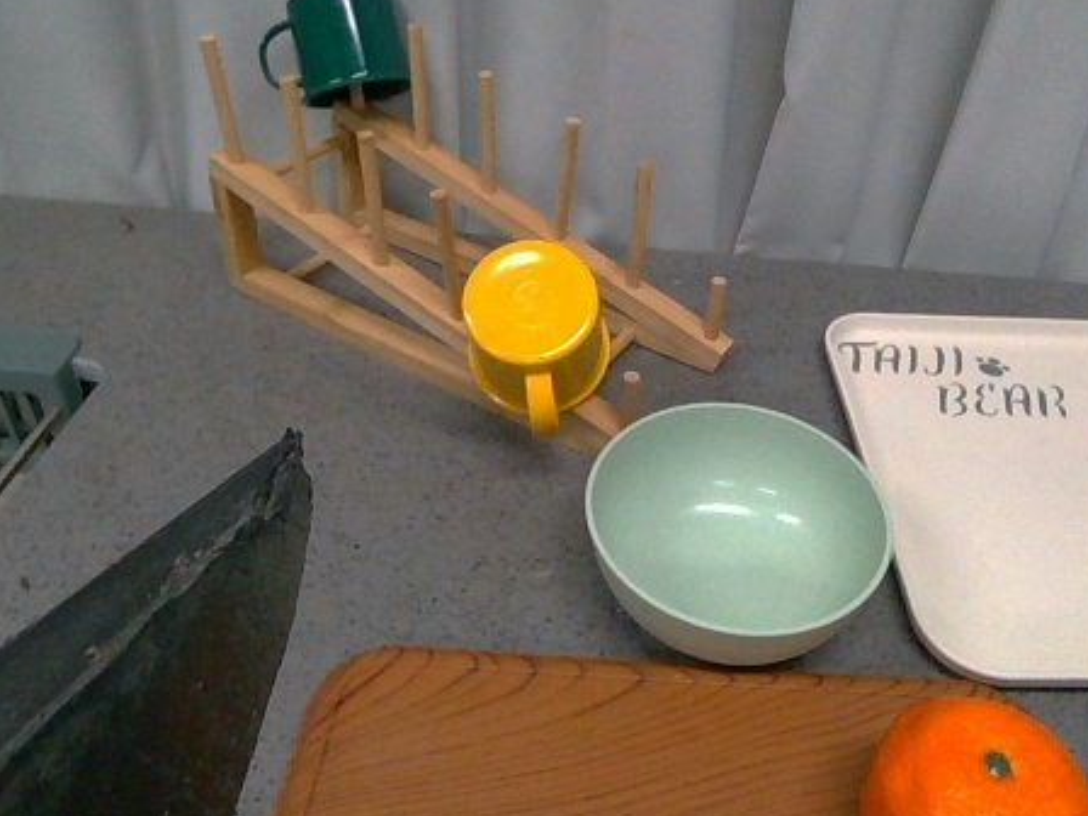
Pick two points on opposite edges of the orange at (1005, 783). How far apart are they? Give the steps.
Real span ~ 7.0 cm
Edge pixels: (865, 783), (1086, 783)
Span in the image = 1086 - 865 = 221 px
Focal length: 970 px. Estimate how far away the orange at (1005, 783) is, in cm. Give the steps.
Distance from the camera = focal length * real span / span in the image = 970 * 7.0 / 221 = 30.7 cm
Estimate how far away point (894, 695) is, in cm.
40.5
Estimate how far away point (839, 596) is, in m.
0.43
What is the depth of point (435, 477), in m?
0.51
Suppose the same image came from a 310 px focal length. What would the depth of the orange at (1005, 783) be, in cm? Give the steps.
Distance from the camera = focal length * real span / span in the image = 310 * 7.0 / 221 = 9.8 cm
